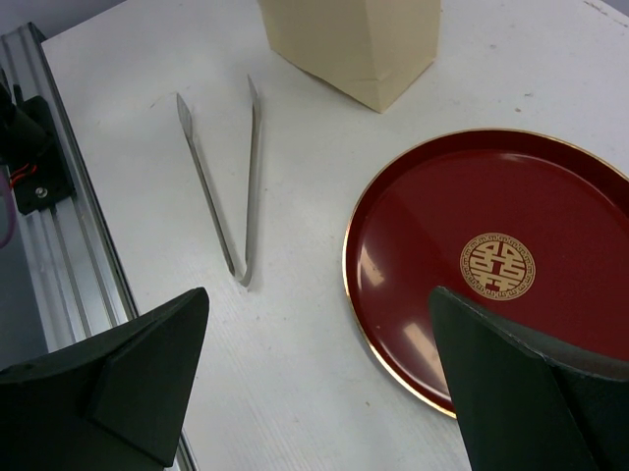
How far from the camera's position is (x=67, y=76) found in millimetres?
594

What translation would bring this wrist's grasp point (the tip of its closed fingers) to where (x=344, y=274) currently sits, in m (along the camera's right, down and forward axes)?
(0.023, 0.014, 0.225)

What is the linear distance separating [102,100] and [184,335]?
570 mm

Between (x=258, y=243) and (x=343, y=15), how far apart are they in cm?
25.1

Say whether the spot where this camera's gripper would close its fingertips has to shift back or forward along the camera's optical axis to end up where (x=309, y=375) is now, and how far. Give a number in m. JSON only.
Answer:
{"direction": "forward", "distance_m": 0.214}

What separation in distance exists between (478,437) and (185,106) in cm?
53.2

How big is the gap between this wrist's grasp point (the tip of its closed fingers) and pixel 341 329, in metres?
0.239

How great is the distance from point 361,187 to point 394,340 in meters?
0.175

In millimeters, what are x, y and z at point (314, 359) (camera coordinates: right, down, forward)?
(-7, 113, 369)

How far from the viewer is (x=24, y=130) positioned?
1.552 feet

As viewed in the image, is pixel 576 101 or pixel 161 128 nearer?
pixel 576 101

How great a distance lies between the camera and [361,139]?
18.42 inches

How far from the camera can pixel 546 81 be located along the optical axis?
0.468 metres

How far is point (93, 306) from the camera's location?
0.419 meters

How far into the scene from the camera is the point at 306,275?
0.406 m

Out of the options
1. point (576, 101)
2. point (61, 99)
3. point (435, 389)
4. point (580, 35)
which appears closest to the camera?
point (435, 389)

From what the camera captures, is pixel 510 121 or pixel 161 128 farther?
pixel 161 128

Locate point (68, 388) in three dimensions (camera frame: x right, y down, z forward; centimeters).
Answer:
(-4.4, 2.6, 6.7)

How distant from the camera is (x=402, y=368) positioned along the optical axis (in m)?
0.349

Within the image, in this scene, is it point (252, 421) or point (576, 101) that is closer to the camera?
point (252, 421)

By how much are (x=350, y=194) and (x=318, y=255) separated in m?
0.081

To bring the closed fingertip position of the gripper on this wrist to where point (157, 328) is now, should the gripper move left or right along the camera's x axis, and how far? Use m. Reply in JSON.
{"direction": "left", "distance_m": 0.043}

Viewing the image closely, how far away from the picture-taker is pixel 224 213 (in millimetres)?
450

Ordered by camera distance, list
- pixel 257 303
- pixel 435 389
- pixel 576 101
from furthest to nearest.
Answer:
pixel 576 101, pixel 257 303, pixel 435 389

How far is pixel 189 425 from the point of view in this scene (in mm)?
359

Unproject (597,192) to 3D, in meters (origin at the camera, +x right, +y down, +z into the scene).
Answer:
(0.284, -0.051, 0.396)

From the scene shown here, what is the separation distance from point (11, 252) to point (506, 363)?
0.563m
